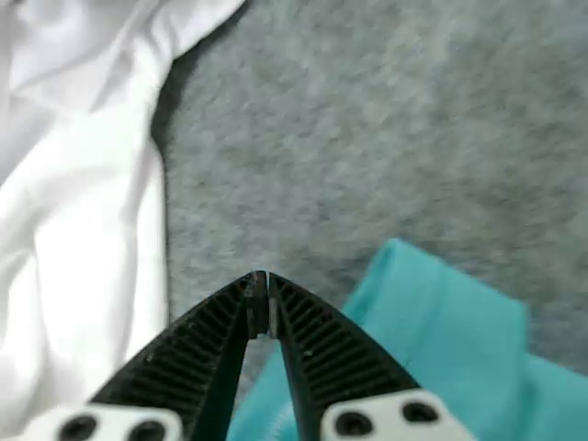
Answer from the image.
lens-to-white shirt at pixel (73, 230) distance:
13.7 centimeters.
depth reading for the spot at (215, 350):
9.3 centimeters.
the spot at (575, 175) distance from viewpoint:
14.3 centimeters.
the spot at (372, 361) camera range:
8.9 centimeters.
